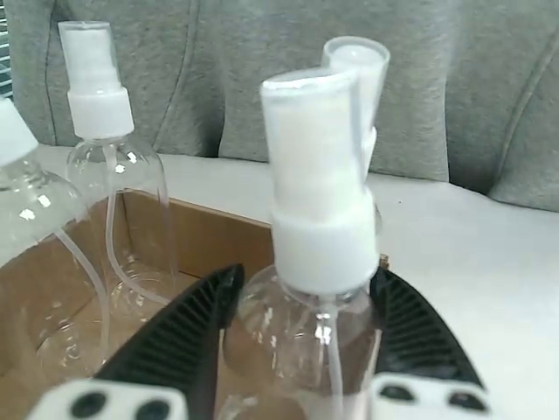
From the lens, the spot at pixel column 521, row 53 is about 247 mm away.
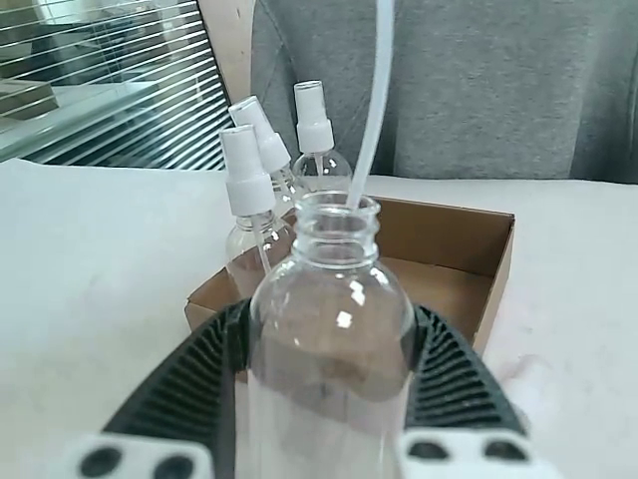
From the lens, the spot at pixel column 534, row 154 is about 441 mm away.
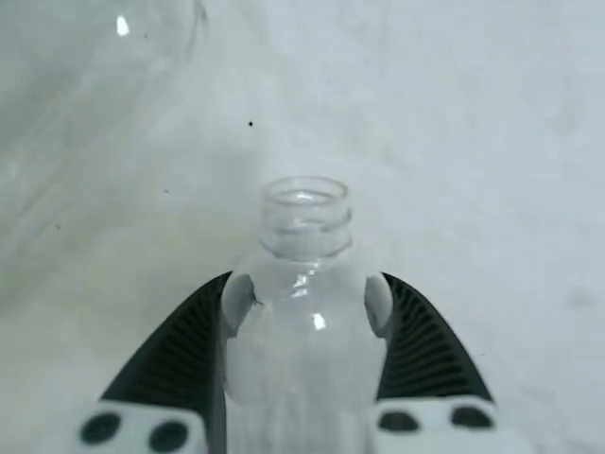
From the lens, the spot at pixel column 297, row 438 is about 139 mm away.
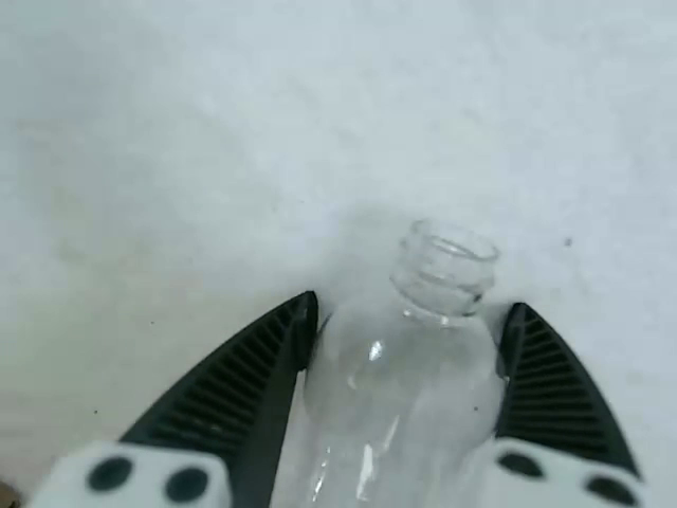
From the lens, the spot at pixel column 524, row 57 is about 98 mm away.
